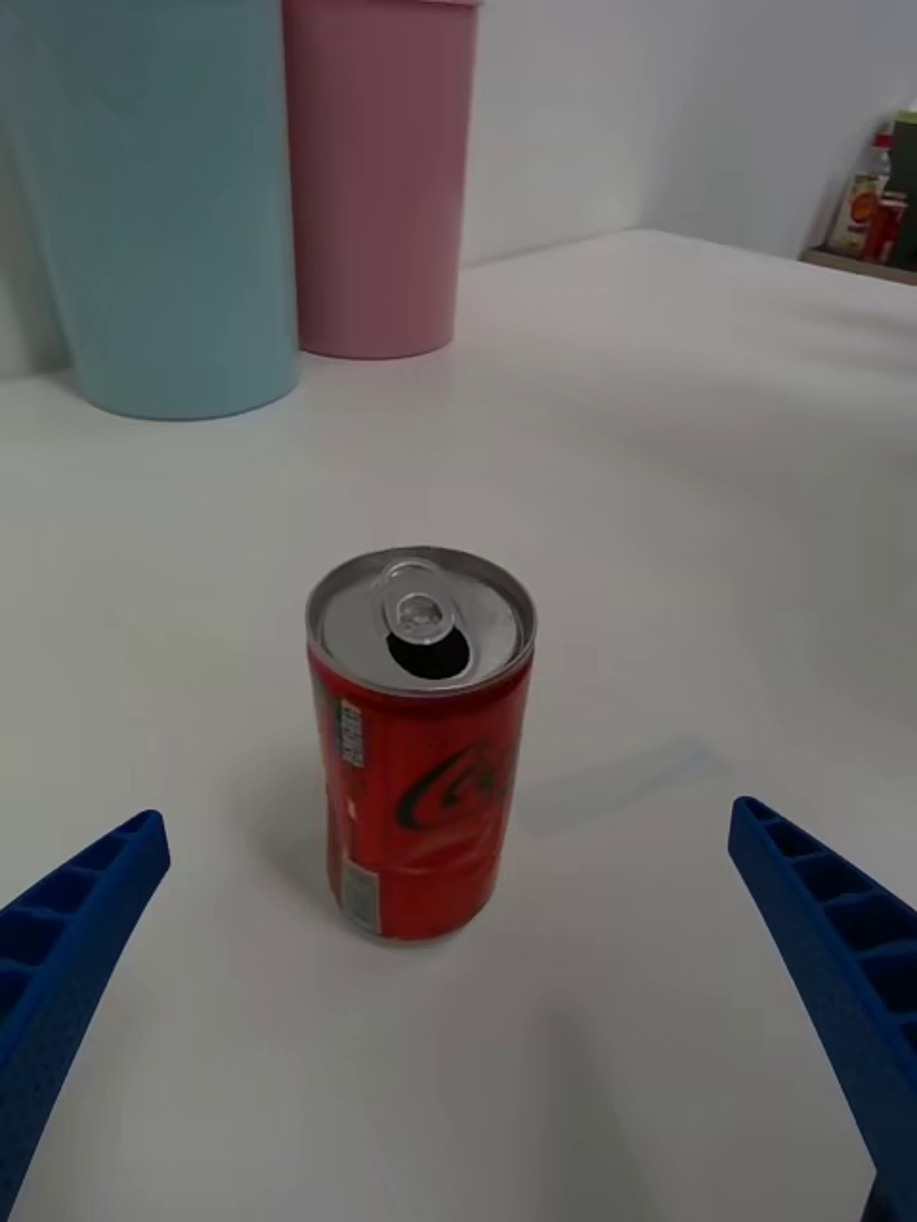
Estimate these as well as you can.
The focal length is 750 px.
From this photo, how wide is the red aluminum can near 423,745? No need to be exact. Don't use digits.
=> Five centimetres
